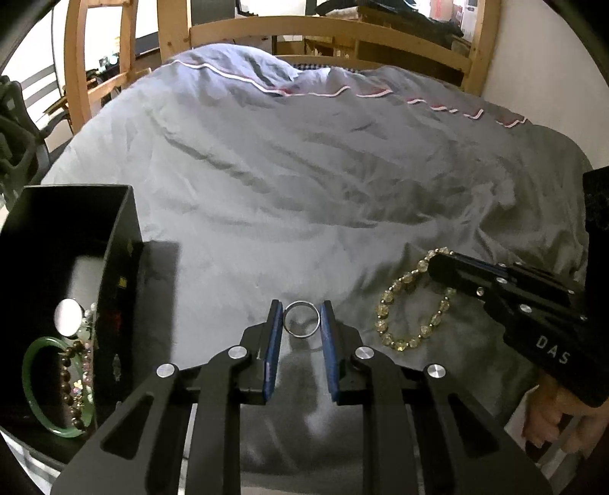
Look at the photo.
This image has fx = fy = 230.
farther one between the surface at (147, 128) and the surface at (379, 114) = the surface at (379, 114)
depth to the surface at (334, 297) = 148 mm
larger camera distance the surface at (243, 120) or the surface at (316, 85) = the surface at (316, 85)
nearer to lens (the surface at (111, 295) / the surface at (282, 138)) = the surface at (111, 295)
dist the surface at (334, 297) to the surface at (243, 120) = 234 mm
